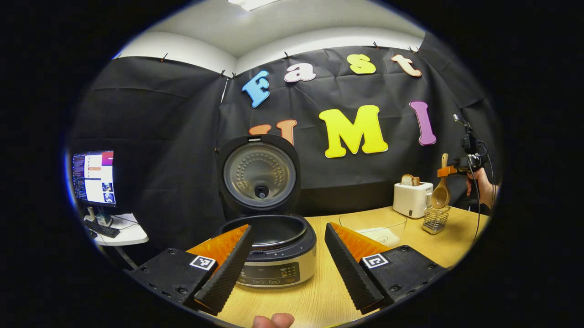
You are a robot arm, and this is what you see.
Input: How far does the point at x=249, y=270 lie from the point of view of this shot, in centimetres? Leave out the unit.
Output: 16.1
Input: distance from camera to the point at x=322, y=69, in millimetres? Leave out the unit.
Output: 745
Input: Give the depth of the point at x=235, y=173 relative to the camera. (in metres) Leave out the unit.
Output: 0.360
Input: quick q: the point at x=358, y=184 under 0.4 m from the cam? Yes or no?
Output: no
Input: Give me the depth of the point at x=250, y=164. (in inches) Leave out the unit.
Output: 14.3
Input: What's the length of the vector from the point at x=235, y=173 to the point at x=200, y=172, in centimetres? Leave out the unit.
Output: 63.8
